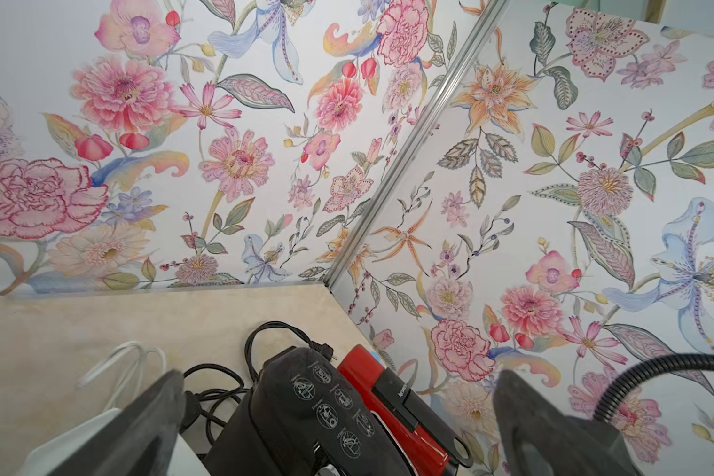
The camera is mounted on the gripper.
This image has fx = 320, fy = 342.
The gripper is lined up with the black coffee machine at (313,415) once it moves 1.0 inches to the left and 8.1 inches down.
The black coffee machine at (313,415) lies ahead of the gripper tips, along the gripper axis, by 4.8 inches.
